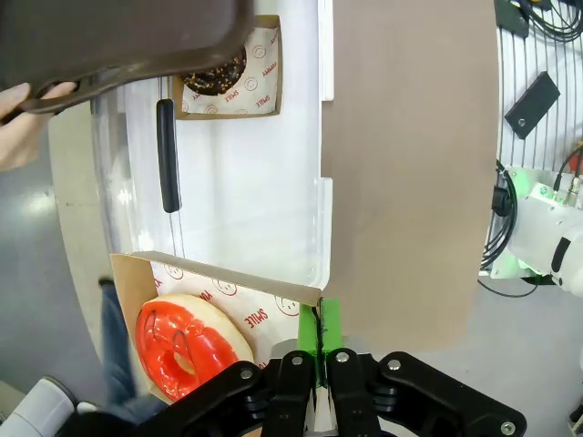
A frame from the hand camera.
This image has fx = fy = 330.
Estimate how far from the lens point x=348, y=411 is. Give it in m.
The camera is 0.076 m from point x=348, y=411.
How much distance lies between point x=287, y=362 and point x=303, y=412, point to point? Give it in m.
Straight line: 0.024 m.
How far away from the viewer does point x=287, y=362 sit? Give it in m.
It's 0.102 m away.
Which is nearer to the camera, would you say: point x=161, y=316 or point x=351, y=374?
Point x=351, y=374 is closer to the camera.
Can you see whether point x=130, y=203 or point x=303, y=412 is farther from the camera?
Point x=130, y=203 is the more distant one.
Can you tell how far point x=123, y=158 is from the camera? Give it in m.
Looks like 0.437 m.
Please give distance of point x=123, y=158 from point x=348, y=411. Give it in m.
About 0.468 m.
